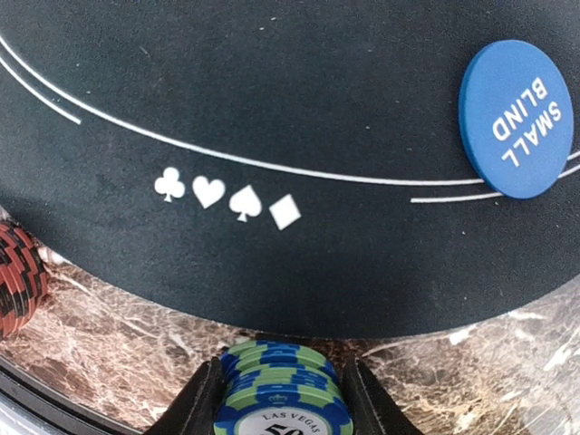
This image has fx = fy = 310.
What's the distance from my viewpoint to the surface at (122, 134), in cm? 7.7
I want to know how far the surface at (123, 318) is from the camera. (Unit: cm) 9.6
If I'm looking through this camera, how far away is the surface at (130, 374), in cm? 10.4
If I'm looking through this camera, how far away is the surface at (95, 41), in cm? 7.0
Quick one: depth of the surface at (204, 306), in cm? 9.1
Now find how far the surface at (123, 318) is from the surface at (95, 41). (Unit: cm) 9.2
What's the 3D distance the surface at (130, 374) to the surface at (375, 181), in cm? 11.5
